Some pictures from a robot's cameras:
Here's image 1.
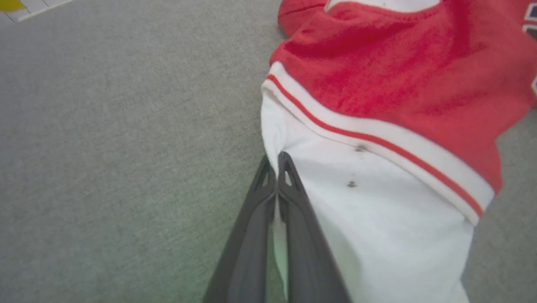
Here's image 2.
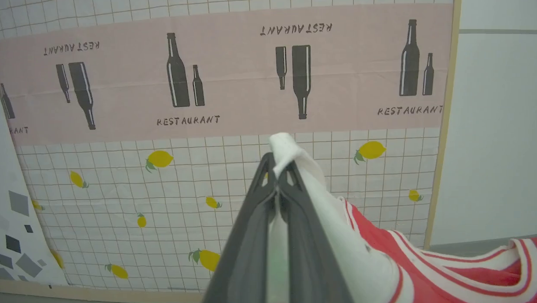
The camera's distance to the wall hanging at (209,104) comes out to 55.4cm.
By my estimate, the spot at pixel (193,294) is 74.0cm from the camera.
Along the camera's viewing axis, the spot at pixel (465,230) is 84.4cm out.
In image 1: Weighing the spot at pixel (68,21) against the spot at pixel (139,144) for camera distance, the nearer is the spot at pixel (139,144).
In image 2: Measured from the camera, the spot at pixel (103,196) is 64.0cm away.
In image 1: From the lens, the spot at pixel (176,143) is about 11.7cm away.
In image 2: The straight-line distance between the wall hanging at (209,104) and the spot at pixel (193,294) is 65.7cm.
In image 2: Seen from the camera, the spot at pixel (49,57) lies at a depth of 52.6cm.
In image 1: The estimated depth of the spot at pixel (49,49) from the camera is 15.2cm.
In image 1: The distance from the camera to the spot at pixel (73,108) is 12.8cm.
